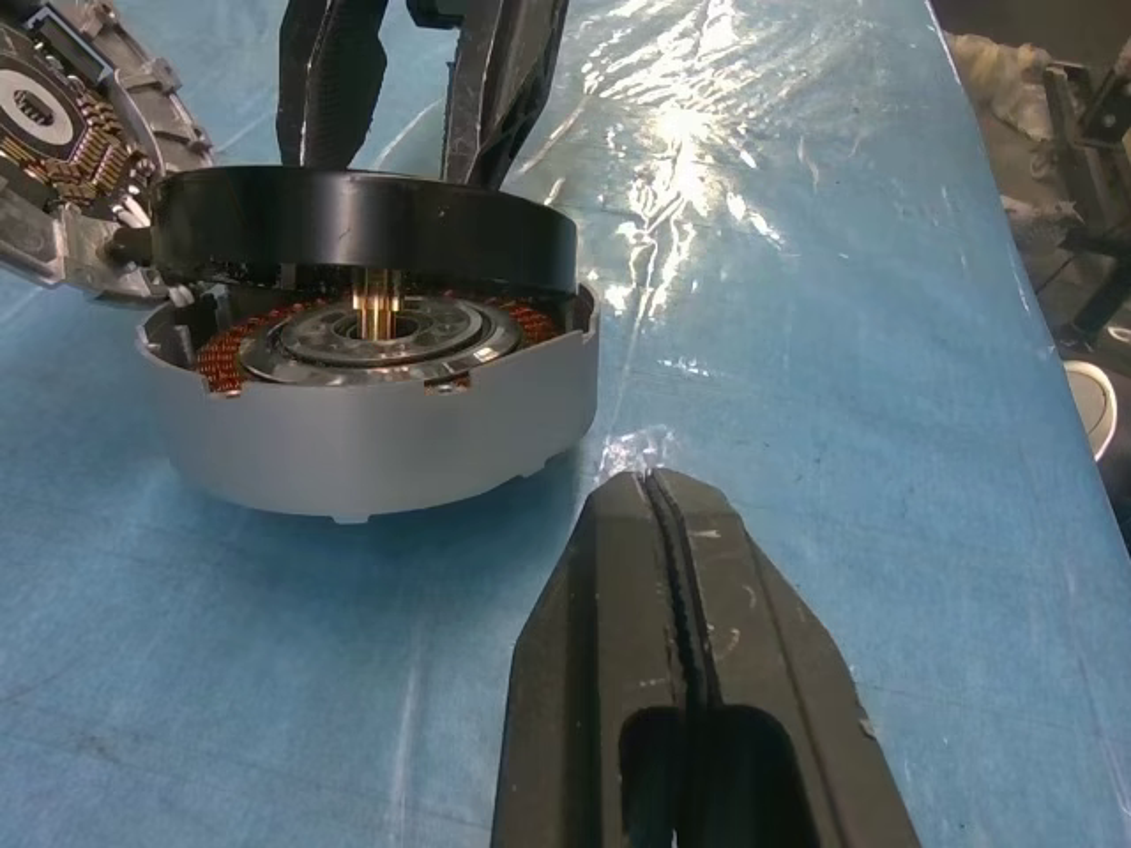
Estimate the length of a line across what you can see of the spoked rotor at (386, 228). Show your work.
Real span ≈ 7.0 cm
Opposite edges: (155, 219), (575, 237)
Span in pixels = sqrt((575 - 155)^2 + (237 - 219)^2) = 420 px
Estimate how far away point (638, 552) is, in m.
0.07
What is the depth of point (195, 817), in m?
0.12
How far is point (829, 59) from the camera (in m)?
0.33
